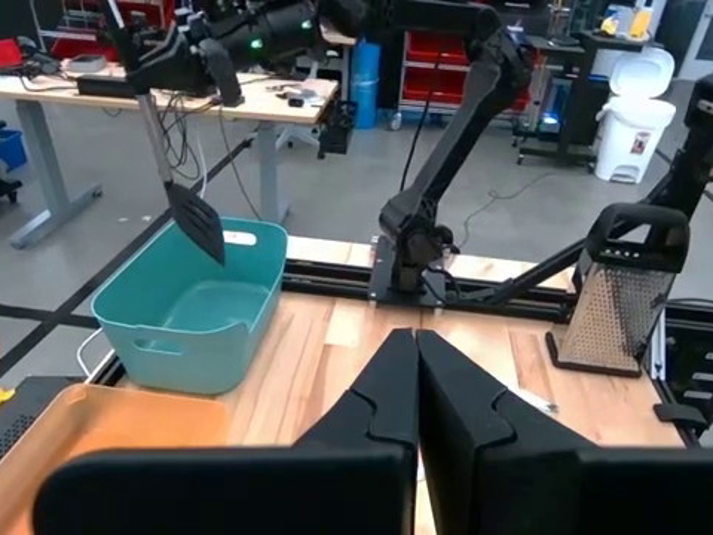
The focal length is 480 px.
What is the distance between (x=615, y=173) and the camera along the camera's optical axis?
3551 mm

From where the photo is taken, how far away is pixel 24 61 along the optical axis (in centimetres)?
227.9

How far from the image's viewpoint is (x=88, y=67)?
2.188 m

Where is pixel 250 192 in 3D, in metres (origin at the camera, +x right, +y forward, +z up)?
(-0.679, 3.111, 0.480)

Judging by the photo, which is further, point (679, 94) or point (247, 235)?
point (679, 94)

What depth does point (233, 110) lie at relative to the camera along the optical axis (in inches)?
76.55

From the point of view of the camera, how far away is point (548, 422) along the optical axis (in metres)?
0.064

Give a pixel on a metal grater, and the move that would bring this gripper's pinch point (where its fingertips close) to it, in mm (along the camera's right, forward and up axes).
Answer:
[608,305], offset (327, 527, -31)

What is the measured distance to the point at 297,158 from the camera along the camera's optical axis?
145.67 inches

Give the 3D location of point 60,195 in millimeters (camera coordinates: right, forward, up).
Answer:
(-1636, 2690, 398)

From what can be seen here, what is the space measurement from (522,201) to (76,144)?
3.346 m

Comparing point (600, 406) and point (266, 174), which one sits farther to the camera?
point (266, 174)

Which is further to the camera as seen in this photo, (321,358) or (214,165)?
(214,165)

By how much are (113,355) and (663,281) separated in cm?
72.2

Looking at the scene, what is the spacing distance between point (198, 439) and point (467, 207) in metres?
2.764

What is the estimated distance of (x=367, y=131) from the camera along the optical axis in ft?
14.359

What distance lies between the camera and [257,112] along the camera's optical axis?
1.947 m

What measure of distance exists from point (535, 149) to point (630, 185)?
0.779m
